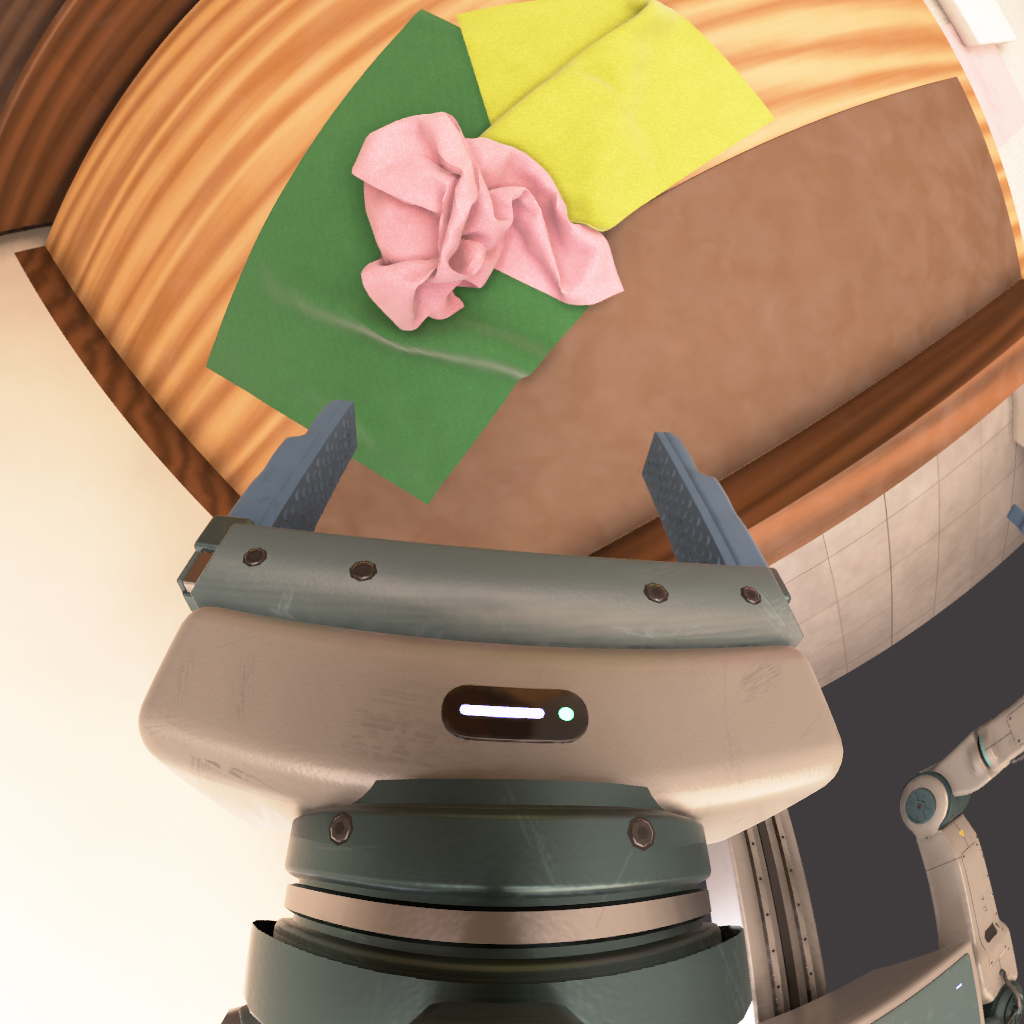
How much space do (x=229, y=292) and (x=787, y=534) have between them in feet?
1.96

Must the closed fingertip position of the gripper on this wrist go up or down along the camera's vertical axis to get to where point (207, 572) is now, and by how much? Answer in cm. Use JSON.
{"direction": "down", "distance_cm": 3.8}

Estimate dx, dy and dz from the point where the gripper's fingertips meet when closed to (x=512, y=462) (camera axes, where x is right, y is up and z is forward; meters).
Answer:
(0.003, 0.021, 0.279)

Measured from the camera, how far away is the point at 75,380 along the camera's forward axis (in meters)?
0.31

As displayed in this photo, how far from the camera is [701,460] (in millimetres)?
429

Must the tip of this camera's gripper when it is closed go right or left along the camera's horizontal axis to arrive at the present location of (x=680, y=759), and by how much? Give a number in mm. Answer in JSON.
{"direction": "right", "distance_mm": 25}

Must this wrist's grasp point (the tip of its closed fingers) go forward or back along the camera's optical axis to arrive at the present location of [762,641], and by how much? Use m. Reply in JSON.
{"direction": "back", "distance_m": 0.093}

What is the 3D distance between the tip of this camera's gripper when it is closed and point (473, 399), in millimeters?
258

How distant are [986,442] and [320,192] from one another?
7.398 ft

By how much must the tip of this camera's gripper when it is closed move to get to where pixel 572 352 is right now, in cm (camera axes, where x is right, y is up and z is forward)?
(5.7, 11.5, 21.7)

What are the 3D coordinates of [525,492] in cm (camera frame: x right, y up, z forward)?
(1.4, 2.0, 45.8)

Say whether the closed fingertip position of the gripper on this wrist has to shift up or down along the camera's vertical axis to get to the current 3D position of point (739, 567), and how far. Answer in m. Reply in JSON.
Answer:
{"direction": "down", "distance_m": 0.039}

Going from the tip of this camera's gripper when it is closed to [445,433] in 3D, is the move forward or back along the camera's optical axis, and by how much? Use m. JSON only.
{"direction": "forward", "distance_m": 0.262}

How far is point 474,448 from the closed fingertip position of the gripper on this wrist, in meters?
0.28

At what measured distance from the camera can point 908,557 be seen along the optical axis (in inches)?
54.37

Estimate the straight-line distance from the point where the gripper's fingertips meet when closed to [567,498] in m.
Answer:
0.30

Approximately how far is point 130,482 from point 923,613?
9.453ft

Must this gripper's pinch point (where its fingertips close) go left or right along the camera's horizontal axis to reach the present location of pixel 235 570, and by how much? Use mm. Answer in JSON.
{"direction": "left", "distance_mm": 45}

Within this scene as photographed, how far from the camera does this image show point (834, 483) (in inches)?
13.27

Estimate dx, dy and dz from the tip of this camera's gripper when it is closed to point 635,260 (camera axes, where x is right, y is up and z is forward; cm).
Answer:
(10.9, 18.7, 16.8)
